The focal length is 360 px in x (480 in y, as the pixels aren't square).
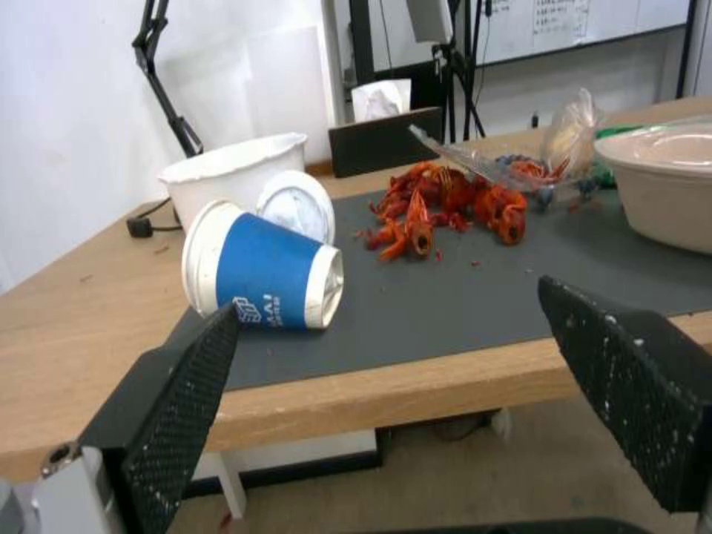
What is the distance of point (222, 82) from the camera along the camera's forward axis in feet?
2.604

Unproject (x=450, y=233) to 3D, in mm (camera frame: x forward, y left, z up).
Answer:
(435, -115, 33)

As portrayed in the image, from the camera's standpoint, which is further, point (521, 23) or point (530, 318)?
point (521, 23)

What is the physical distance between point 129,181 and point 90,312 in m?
0.502

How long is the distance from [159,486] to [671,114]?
38.55 inches

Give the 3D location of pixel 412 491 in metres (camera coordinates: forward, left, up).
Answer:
(1.074, -0.172, -0.495)

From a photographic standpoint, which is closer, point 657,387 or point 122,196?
point 657,387

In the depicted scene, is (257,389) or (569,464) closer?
(257,389)

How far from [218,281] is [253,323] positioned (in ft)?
0.136

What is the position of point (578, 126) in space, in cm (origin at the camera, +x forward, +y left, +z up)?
(50.2, -31.3, 15.2)

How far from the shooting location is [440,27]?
1262 mm

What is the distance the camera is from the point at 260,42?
73.6cm

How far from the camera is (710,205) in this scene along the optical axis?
0.923ft

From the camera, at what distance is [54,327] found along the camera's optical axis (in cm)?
42.1

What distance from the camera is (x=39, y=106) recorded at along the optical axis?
2.591 feet

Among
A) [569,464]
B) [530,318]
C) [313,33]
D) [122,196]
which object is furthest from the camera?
[569,464]

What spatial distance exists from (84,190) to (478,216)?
0.895 m

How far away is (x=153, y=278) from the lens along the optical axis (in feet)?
1.610

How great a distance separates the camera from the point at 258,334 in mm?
330

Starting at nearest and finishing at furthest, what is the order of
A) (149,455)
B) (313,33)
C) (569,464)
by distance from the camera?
(149,455) → (313,33) → (569,464)

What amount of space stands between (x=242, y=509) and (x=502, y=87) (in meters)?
2.608

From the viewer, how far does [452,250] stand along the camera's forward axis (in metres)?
0.400

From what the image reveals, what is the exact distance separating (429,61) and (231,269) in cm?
253.2
